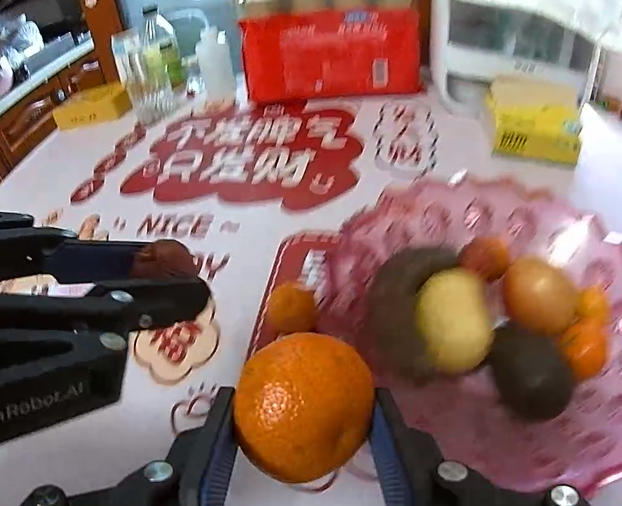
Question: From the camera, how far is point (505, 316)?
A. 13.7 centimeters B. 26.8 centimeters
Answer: B

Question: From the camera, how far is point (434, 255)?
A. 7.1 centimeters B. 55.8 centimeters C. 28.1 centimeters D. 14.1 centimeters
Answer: C

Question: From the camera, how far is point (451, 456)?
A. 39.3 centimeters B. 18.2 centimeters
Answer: B

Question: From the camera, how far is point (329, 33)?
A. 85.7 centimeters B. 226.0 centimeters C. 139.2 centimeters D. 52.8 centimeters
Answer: D

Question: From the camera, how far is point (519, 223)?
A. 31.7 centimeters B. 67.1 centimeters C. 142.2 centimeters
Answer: A

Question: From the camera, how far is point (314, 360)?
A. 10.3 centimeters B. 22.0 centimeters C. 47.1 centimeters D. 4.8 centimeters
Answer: A

